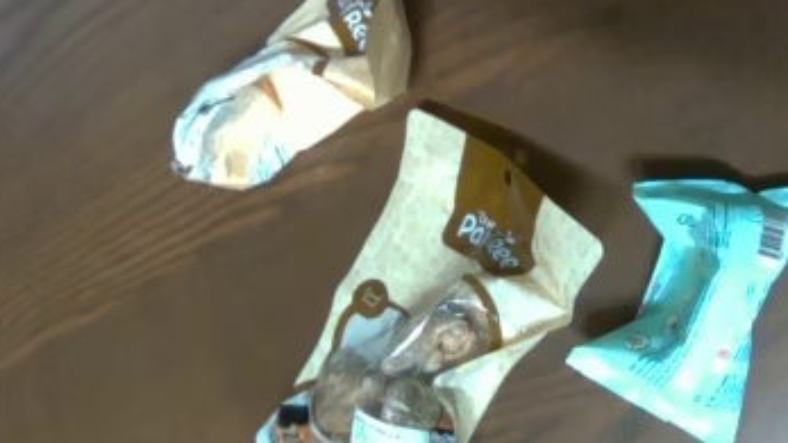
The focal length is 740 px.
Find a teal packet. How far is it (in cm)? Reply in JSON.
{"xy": [673, 360], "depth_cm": 33.3}
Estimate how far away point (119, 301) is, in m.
0.54
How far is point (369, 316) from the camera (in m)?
0.44
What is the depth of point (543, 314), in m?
0.36
